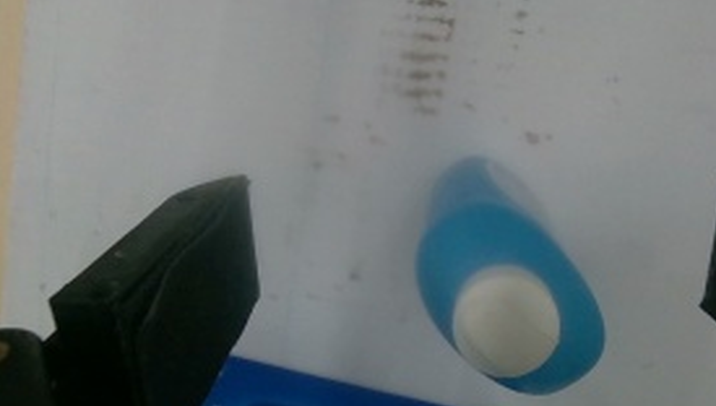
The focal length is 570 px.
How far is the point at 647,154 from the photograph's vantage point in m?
0.33

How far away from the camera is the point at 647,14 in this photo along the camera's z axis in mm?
312

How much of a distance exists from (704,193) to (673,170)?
0.079 ft

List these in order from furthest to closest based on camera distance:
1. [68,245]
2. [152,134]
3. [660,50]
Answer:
[68,245], [152,134], [660,50]

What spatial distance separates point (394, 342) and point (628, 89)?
8.66 inches

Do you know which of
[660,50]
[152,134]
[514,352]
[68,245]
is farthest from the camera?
[68,245]

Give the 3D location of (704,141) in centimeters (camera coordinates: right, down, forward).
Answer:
(21.0, -3.7, 31.9)

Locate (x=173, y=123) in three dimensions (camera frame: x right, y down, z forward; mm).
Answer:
(-120, -53, 384)

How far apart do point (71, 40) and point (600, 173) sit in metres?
0.35

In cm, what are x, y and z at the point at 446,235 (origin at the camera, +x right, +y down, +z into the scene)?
(3.3, 1.2, 20.9)

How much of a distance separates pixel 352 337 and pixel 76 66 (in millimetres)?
256

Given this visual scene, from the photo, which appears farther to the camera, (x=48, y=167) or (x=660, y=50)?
(x=48, y=167)

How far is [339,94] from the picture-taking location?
14.10 inches

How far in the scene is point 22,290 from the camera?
0.43 m

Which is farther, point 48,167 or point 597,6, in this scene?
point 48,167

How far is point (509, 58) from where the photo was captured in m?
0.33

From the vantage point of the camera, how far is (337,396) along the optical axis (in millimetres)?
372

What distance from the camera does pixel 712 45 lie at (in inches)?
12.13

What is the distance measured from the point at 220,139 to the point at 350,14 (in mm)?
117

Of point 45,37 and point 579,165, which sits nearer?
point 579,165

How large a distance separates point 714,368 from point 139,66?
419mm

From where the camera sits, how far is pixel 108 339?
0.222ft

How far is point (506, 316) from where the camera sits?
6.58 inches
